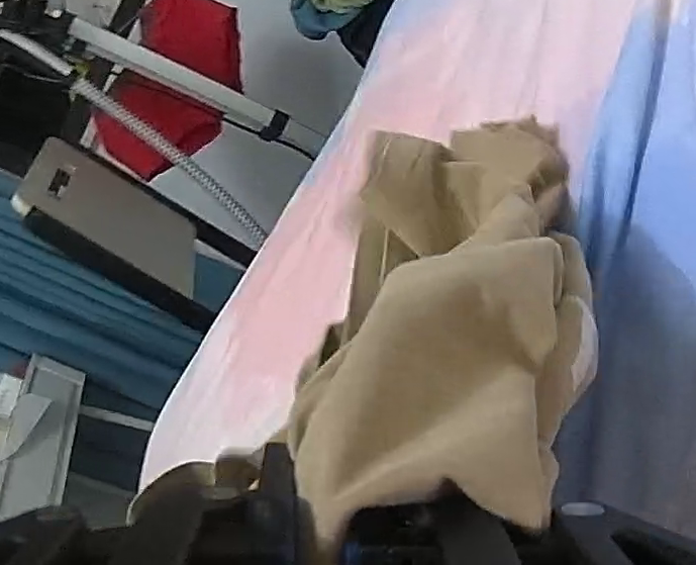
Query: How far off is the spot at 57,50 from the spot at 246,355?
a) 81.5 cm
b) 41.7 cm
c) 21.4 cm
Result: a)
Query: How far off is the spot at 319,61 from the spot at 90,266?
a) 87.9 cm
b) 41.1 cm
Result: a)
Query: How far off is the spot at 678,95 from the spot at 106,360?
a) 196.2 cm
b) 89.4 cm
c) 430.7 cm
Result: a)
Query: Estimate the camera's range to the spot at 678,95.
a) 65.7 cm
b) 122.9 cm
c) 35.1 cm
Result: c)
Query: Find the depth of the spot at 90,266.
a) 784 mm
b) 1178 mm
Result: b)
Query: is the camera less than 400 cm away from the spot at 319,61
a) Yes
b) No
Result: a)
